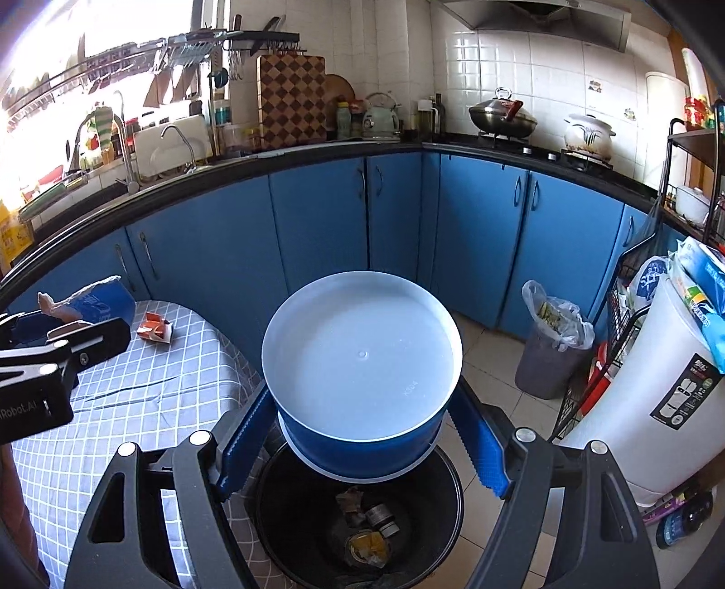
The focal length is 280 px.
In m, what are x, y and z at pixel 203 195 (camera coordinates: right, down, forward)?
(-0.350, -0.249, 0.506)

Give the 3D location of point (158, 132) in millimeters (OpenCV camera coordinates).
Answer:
(-700, -604, 615)

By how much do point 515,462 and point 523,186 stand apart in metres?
0.999

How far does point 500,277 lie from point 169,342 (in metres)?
1.099

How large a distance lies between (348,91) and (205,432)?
1.603 meters

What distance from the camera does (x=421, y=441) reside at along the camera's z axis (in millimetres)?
87

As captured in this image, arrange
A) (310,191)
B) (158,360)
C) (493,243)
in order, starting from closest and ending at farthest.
(158,360) → (310,191) → (493,243)

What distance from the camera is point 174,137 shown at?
0.669 metres

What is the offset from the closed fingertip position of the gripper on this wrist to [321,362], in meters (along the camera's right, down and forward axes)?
(-0.015, -0.018, -0.038)

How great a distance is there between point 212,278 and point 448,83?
1.565 metres

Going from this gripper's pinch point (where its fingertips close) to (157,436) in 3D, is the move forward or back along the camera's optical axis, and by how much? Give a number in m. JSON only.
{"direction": "forward", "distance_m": 0.077}

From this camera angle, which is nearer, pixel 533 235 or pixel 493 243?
pixel 533 235

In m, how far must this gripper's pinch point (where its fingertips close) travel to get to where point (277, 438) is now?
0.290

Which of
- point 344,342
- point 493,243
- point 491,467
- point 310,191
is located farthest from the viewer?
point 493,243

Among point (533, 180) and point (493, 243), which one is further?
point (493, 243)

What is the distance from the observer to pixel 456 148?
0.892 meters

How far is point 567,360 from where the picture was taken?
2.364ft

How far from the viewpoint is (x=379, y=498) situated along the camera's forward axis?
39.3 cm

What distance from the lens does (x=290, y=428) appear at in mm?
91

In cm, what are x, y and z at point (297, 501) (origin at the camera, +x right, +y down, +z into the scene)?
(-9.6, 28.5, 33.2)

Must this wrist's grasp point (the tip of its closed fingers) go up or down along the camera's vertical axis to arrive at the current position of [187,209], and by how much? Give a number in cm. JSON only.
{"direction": "up", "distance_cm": 25.0}

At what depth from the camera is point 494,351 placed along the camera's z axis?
1.087m

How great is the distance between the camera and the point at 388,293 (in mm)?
109

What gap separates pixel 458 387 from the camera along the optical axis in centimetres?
10.0

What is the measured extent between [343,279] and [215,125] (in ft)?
3.670

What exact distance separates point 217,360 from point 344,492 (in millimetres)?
317

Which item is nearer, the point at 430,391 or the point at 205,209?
the point at 430,391
